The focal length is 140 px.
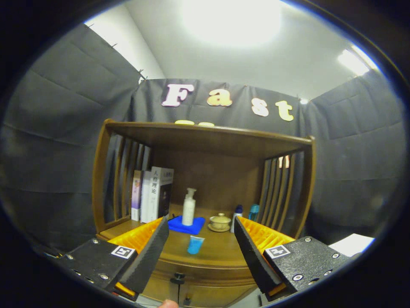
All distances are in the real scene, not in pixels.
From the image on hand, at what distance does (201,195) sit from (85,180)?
792 mm

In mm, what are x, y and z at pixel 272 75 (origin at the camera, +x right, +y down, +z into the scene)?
(1116, -1503, 1774)

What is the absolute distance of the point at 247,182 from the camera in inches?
23.70

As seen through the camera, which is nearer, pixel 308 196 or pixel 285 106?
pixel 308 196

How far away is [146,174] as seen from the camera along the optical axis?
0.466 m

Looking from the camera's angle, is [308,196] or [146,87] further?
[146,87]

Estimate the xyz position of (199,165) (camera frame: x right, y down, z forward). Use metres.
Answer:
(-0.026, 0.056, 0.626)

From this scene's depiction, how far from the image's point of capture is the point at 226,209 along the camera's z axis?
587mm

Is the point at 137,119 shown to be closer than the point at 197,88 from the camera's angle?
Yes

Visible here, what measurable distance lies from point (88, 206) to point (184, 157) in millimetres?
808

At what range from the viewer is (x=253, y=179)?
60.2 cm

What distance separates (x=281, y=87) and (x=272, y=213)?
2372mm

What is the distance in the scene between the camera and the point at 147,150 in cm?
59.9

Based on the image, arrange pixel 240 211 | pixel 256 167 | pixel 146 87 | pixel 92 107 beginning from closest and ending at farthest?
pixel 240 211 → pixel 256 167 → pixel 92 107 → pixel 146 87

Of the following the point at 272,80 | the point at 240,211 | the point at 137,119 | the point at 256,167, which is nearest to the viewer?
the point at 240,211

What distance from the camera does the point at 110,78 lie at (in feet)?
2.738

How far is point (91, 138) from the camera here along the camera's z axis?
0.742 metres

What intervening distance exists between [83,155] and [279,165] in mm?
1113

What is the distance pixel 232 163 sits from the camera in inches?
24.43

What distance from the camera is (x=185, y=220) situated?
1.584 ft

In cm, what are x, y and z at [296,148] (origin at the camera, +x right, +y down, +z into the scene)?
(25.7, -2.1, 33.3)

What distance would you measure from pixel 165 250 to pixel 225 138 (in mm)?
396

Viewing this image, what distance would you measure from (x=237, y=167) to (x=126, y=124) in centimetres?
48.6
